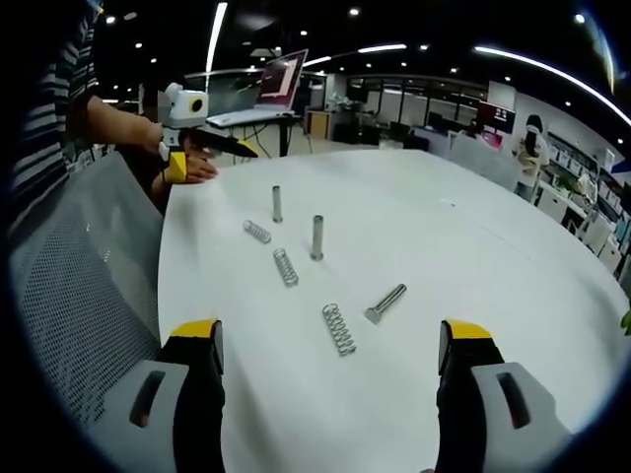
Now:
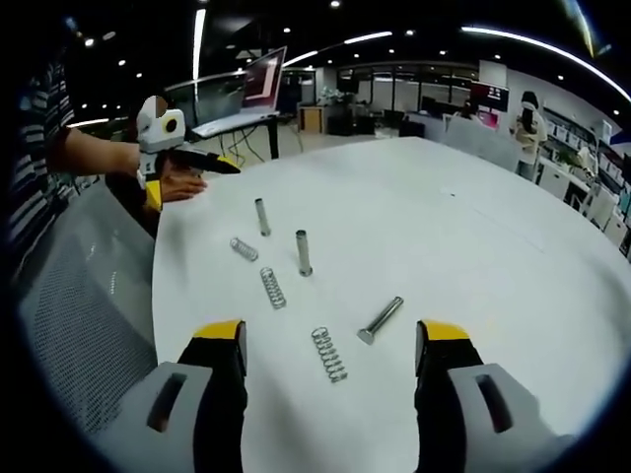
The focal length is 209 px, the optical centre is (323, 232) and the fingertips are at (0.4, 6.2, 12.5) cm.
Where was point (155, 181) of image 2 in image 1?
[180, 153]
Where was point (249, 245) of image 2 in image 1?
[263, 228]
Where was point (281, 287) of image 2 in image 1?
[294, 267]
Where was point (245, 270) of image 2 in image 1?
[257, 250]
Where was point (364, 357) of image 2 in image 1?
[370, 334]
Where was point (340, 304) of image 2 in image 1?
[349, 286]
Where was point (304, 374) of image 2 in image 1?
[314, 347]
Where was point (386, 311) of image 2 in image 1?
[392, 295]
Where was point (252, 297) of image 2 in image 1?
[264, 275]
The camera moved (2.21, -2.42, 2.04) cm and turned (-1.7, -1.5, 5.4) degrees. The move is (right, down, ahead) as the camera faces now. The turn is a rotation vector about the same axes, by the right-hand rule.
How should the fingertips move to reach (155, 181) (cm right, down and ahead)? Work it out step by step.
Match in image 1: (180, 153)
Lens distortion: too large to triangulate
Estimated depth: about 18.6 cm
Right of the camera: about -20.3 cm
Down from the camera: about -6.2 cm
From the fingertips = (right, down, depth) - fingertips = (-20.3, -6.2, 18.6) - (0.4, 6.2, 12.5) = (-20.7, -12.4, 6.1) cm
Between the fingers? no
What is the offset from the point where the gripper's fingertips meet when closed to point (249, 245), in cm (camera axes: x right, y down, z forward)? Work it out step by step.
Match in image 1: (263, 228)
Lens distortion: small
Without the rotation = (263, 228) rotated by (1.7, 1.5, -5.4) degrees = (268, 227)
Parallax in x = 268 - 249 = 19 px
Pixels from centre = 268 - 323 = -55 px
Depth = (focal length * move right - pixels from centre * move ahead) / parallax = (209 * 2.21 - (-55) * 2.04) / 19 = (461.89 - (-112.2)) / 19 = 574.09 / 19 = 30.2 cm
Right of the camera: about -11.1 cm
Down from the camera: about 2.0 cm
From the fingertips = (right, down, depth) - fingertips = (-11.1, 2.0, 30.2) - (0.4, 6.2, 12.5) = (-11.5, -4.2, 17.7) cm
Between the fingers? no
